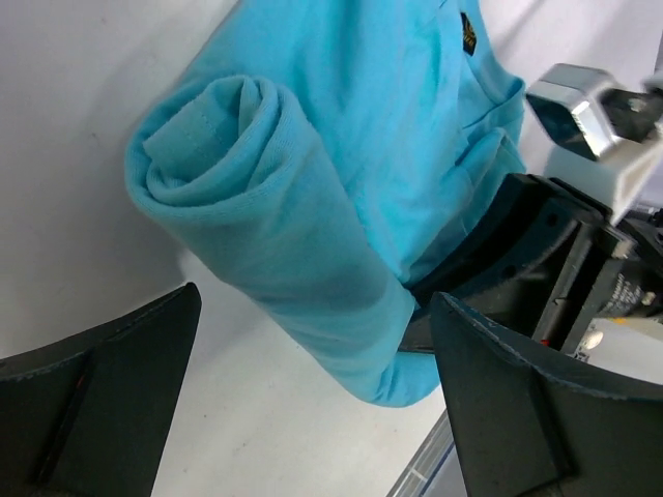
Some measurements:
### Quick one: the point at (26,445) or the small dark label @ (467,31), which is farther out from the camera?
small dark label @ (467,31)

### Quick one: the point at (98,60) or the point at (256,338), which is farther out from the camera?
point at (256,338)

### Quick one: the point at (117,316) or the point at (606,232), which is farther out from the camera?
point at (606,232)

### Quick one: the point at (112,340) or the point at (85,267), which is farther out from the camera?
point at (85,267)

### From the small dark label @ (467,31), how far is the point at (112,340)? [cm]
23.0

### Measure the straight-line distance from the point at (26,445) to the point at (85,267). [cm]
7.8

